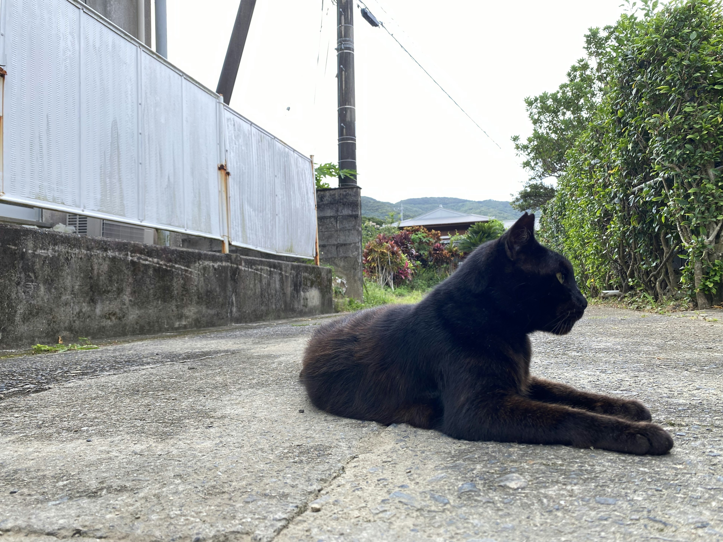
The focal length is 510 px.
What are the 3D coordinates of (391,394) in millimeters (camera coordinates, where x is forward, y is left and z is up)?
(1865, -108, -451)

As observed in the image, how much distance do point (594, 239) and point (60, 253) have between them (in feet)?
22.8

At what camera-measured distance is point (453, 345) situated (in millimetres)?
1774

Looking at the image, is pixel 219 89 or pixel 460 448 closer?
pixel 460 448

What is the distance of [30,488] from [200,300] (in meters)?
4.25

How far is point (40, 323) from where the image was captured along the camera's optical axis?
362 cm

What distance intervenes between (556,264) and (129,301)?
3.67m

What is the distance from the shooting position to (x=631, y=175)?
20.4ft

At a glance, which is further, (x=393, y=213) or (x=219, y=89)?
(x=393, y=213)

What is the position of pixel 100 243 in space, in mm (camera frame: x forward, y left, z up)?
(4125, 2107, 221)

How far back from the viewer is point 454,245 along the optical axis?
1839 centimetres

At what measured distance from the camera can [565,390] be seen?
1919 mm

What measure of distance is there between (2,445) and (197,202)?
4.27 m

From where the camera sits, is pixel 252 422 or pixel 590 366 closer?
pixel 252 422

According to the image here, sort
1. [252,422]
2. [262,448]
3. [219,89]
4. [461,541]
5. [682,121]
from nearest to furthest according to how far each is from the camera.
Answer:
[461,541] < [262,448] < [252,422] < [682,121] < [219,89]

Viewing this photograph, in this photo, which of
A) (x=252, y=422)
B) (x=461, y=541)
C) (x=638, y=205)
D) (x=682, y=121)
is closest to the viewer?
(x=461, y=541)

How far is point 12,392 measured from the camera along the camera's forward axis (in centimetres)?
228

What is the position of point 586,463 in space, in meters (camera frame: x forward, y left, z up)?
(1.30, -0.57, -0.49)

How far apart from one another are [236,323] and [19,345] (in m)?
2.70

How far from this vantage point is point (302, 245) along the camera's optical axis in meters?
8.66

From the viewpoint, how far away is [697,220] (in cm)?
481

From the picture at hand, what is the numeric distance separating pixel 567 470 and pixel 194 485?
899 millimetres

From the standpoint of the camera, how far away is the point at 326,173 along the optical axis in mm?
10695
